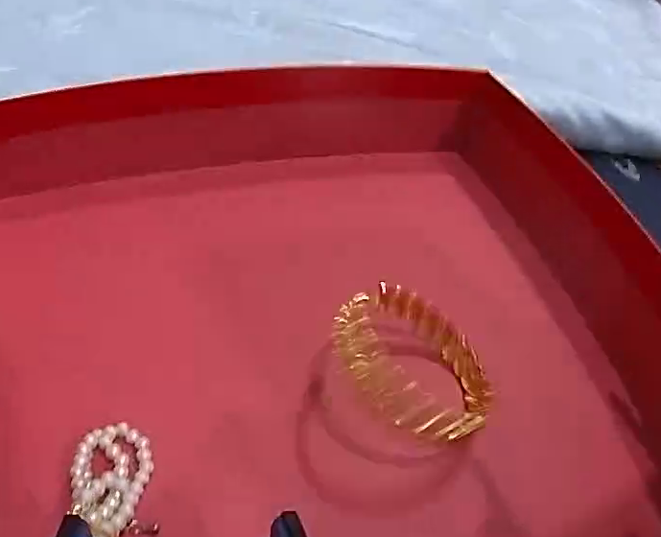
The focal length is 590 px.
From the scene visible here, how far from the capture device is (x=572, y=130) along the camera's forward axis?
32.2 centimetres

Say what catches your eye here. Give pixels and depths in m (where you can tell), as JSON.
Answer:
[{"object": "pearl charm", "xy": [112, 491], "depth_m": 0.139}, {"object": "gold twisted cuff bracelet", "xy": [414, 366]}]

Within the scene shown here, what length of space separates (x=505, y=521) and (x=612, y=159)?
0.272m

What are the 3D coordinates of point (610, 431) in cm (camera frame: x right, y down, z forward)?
(10.6, 5.3, 19.5)

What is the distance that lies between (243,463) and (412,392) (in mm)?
61

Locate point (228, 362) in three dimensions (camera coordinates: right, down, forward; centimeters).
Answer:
(-3.3, 3.0, 18.6)

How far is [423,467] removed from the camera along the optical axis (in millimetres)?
172

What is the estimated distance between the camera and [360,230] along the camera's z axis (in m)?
0.245

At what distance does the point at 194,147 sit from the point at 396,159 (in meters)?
0.098

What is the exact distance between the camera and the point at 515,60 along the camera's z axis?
34.2cm

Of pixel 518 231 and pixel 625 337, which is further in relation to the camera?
pixel 518 231

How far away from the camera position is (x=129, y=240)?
218 mm

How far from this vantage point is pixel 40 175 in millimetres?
225

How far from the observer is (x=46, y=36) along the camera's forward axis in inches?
10.90

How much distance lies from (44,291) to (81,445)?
0.071 meters

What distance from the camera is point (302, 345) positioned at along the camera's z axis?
0.646 ft

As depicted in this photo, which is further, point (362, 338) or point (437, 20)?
point (437, 20)

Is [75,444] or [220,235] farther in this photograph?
[220,235]
